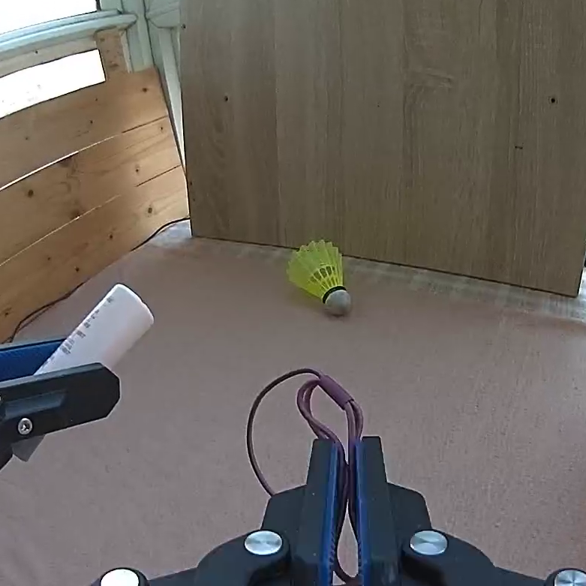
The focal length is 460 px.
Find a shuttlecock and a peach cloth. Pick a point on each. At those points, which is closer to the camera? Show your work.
Shuttlecock: pixel (315, 267), depth: about 47.6 cm
Peach cloth: pixel (512, 416), depth: about 34.0 cm
Compare the depths: 34.0 < 47.6
Closer to the camera: peach cloth
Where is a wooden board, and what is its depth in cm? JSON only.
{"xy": [395, 94], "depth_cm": 46.1}
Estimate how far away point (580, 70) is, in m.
0.361
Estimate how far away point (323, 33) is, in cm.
46.1
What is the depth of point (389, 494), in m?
0.096
